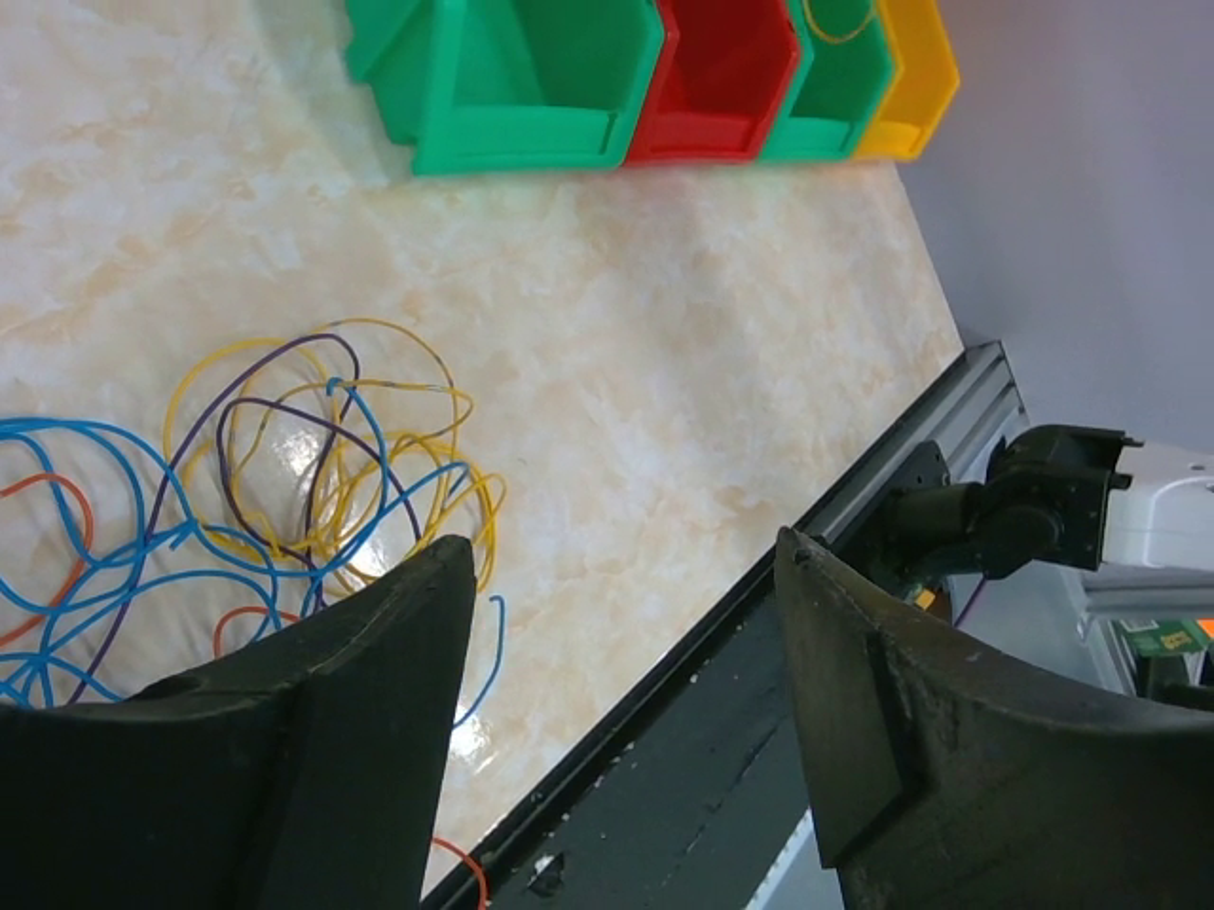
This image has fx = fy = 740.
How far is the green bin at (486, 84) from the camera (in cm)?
33.6
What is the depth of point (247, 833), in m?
0.063
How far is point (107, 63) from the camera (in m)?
0.257
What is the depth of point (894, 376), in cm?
59.2
